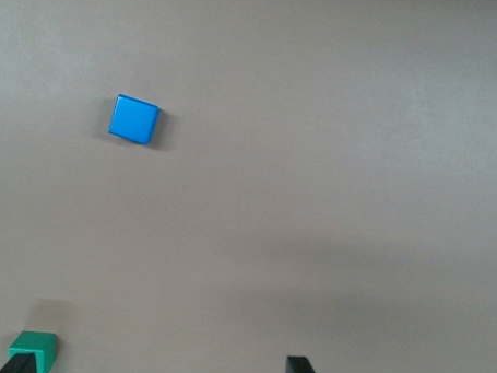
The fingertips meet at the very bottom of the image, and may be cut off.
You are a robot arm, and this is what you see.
How far forward until the jaws are level with the blue block near 133,118 (centimetres)?

35.5 centimetres

how much to move the arm left or right and up or down so it lines up with the blue block near 133,118
(in centimetres)

left by 5.7 centimetres and up by 13.1 centimetres

